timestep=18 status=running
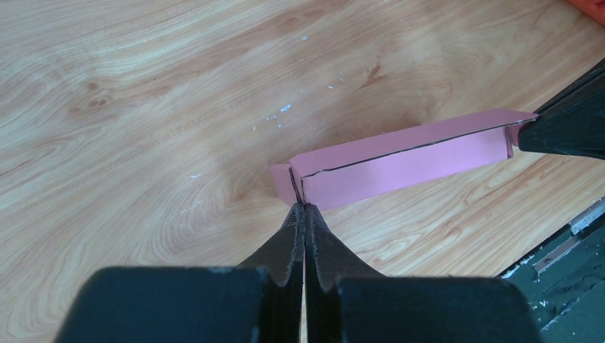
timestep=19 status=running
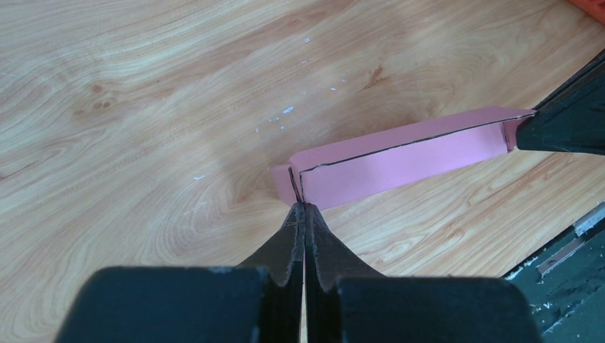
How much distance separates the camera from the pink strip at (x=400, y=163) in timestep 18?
15.1 centimetres from the camera.
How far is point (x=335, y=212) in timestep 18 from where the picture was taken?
It's 23.5 centimetres away.
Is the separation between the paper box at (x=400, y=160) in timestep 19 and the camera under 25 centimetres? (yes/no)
yes
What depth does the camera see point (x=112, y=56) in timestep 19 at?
Estimated at 19.9 centimetres.
